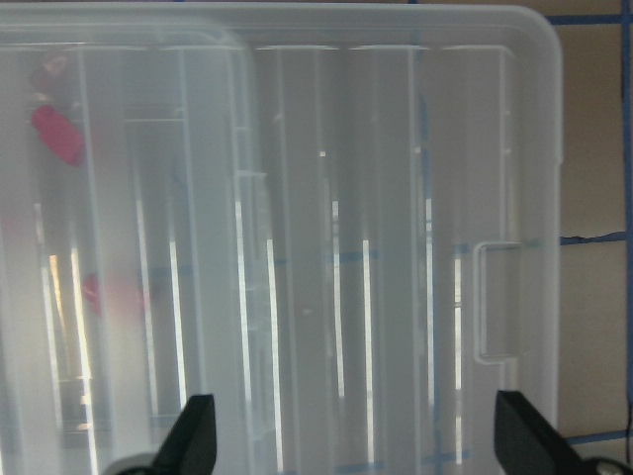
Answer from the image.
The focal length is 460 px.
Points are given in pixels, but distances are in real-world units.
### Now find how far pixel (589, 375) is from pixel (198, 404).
approximately 54.2 centimetres

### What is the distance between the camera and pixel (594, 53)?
approximately 49.4 centimetres

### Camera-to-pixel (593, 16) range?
approximately 47.9 centimetres

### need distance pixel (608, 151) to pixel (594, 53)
approximately 10.8 centimetres

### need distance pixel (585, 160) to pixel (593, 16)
approximately 15.1 centimetres

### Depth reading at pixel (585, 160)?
approximately 51.0 centimetres

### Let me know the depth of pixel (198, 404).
approximately 13.6 centimetres

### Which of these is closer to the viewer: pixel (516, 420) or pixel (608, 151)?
pixel (516, 420)

